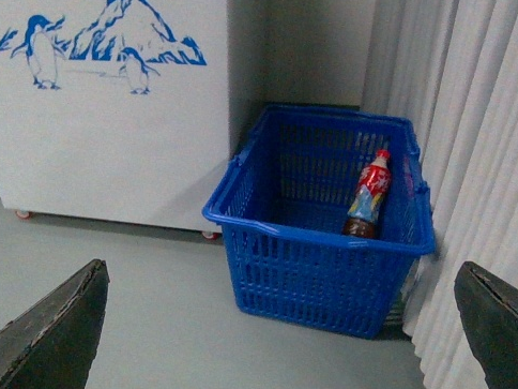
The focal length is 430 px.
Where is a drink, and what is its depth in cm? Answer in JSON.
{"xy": [368, 195], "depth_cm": 82.3}
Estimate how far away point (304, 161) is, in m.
0.95
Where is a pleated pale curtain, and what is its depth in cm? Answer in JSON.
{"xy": [499, 133], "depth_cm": 43.6}
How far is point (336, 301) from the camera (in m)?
0.69
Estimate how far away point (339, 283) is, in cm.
66.1
